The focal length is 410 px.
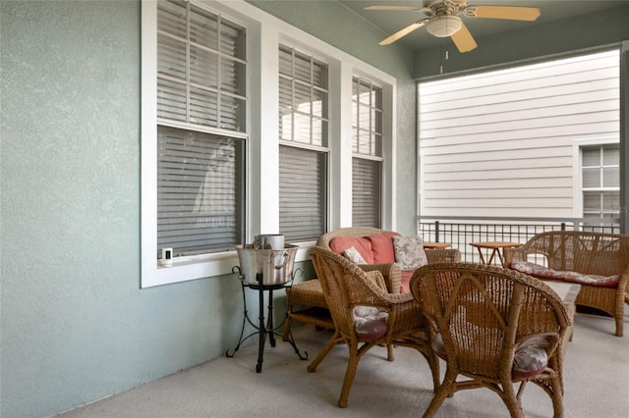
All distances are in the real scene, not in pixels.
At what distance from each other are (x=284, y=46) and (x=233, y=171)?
133 centimetres

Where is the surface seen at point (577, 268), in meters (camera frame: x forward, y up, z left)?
(4.30, -0.62, -2.73)

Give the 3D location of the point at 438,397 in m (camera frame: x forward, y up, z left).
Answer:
(1.97, -0.90, -0.59)

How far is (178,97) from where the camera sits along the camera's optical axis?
9.74ft

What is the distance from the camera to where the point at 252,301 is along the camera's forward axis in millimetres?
3354

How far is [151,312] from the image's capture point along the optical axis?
2.64 m

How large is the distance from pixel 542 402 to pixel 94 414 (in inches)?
96.7

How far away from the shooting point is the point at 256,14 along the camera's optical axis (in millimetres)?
3330

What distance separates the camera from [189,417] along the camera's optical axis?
2.20m

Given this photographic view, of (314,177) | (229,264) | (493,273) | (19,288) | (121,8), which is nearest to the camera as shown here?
(493,273)

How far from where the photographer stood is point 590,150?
18.8ft

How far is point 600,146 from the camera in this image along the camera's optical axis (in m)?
5.64

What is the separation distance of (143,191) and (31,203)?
0.61m

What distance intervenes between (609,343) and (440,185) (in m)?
3.86

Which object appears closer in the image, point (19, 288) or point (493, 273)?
point (493, 273)

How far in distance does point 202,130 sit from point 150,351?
158 cm

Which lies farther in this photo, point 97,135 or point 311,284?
point 311,284

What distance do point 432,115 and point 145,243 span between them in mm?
5559

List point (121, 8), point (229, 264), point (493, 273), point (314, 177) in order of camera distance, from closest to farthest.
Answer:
point (493, 273) → point (121, 8) → point (229, 264) → point (314, 177)

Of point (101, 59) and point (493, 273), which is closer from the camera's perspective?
point (493, 273)

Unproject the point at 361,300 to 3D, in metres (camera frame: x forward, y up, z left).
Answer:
(2.35, -0.52, -0.26)

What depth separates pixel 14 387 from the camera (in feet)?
6.72

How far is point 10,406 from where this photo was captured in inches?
80.2
